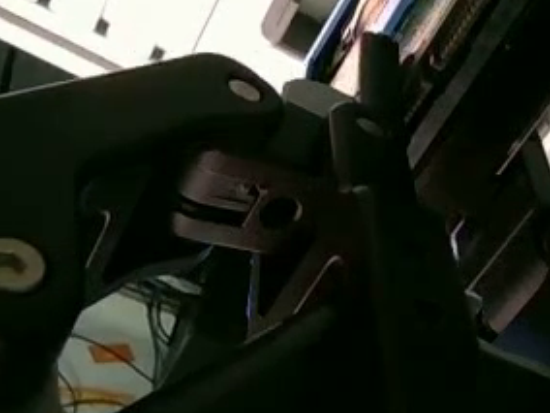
how far away is the spot at pixel column 332, row 130 from the camera in this shot
Report lengths in cm. No need to be exact. Write numbers in words. eleven centimetres
How far would I have to move to get from the spot at pixel column 456, row 402 to the spot at pixel column 33, row 251 in a straight line? Report lengths in cm. No need to be exact. Write numbers in words. four centimetres
What's the range from the camera to the spot at pixel column 372, row 115? Report lengths in cm. No need to be exact. Write numbers in words. twelve centimetres
What's the camera depth reading for the spot at pixel column 293, row 344? Report lengths in cm. No need to be exact. Write numbers in words. eight centimetres
Compare the depth of the spot at pixel column 477, row 181 and the spot at pixel column 33, row 251; which is closer to the camera? the spot at pixel column 33, row 251
I'm wondering how far the spot at pixel column 477, row 181 is from the spot at pixel column 332, row 130. Report lengths in cm. No need to be exact. Write numbers in words. four centimetres
What distance separates the spot at pixel column 456, row 402 from the camera? Report lengths in cm. No need to be exact. Write numbers in words. seven centimetres
If you measured straight from the spot at pixel column 372, row 115 to the spot at pixel column 293, row 344 with a ruler, what would you get? Report lengths in cm. No need to be exact. Write numbers in words. five centimetres
